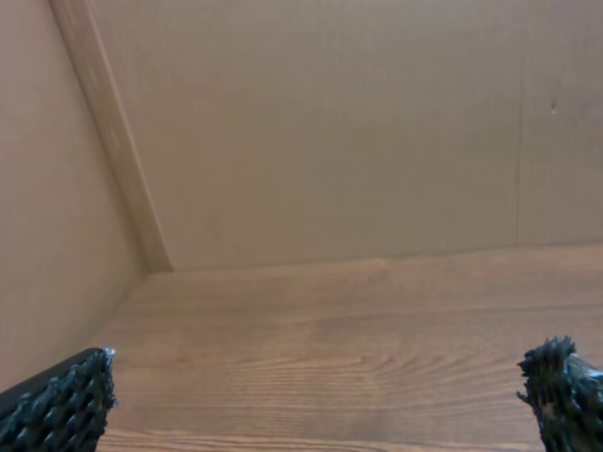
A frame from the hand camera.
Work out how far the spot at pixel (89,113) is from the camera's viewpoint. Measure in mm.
The spot at pixel (89,113) sits about 791 millimeters away.
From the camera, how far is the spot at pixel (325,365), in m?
0.533 meters or so.
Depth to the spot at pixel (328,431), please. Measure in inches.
17.5 inches from the camera.
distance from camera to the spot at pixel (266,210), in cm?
The depth is 76.4 centimeters.
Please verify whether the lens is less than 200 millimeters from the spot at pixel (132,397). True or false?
False.
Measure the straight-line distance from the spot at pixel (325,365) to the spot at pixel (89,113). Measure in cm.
About 64.8 centimeters apart.
